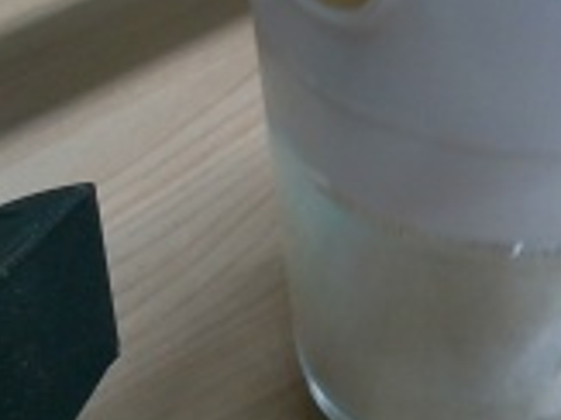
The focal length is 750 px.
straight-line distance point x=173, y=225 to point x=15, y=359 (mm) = 104
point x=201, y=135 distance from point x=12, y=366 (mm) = 125
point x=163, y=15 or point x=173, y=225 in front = point x=173, y=225
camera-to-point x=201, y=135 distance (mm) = 197
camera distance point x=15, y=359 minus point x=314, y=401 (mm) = -75
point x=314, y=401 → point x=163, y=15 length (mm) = 126
